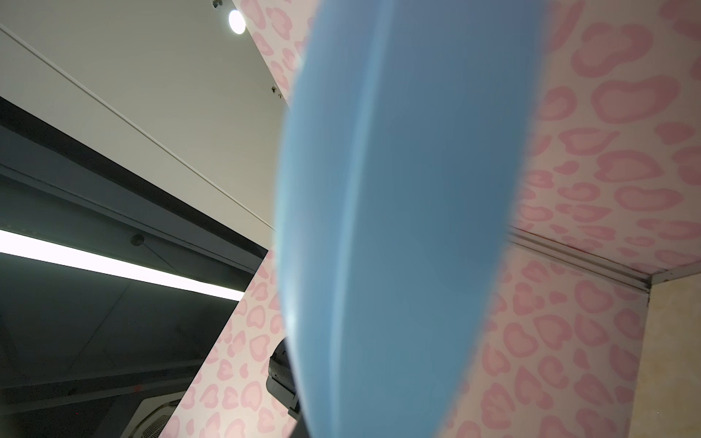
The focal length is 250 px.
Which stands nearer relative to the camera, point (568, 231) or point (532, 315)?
point (568, 231)

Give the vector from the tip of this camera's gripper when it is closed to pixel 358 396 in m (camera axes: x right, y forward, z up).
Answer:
(0.003, -0.032, 0.008)

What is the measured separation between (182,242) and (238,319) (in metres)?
1.85

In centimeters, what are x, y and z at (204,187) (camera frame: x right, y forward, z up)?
(-101.6, 172.8, 21.3)

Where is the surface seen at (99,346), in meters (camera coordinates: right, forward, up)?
(-2.299, 2.258, -1.091)

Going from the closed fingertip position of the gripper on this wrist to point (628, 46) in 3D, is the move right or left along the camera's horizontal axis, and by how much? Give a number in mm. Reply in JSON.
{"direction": "right", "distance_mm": 309}

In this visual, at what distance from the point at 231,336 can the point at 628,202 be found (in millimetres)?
1022

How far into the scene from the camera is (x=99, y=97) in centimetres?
114.1

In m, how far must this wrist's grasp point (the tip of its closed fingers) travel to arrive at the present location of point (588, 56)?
0.42

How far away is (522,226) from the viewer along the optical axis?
638 mm

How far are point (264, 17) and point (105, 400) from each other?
3033 millimetres

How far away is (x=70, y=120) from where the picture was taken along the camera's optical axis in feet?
3.61

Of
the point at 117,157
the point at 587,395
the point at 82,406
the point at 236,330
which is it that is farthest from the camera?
the point at 82,406

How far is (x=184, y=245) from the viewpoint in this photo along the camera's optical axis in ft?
7.53

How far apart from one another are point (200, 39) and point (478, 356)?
1.88m

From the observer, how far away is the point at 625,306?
561 millimetres

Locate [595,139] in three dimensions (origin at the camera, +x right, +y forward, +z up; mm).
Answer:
(369, 367, 113)

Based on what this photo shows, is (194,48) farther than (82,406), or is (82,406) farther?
(82,406)

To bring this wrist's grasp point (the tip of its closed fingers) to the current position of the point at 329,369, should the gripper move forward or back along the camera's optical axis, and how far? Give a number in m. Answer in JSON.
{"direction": "back", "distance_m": 0.035}

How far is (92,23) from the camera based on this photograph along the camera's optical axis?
1.04 m

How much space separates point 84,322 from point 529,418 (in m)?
3.25

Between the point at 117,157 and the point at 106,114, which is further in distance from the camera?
the point at 117,157

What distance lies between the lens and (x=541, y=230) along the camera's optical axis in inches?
23.92

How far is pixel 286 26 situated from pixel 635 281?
924 mm

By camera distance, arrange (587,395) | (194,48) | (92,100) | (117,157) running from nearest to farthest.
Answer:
(587,395), (92,100), (117,157), (194,48)

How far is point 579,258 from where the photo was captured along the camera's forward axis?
596mm

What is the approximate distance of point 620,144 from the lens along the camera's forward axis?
35.5cm
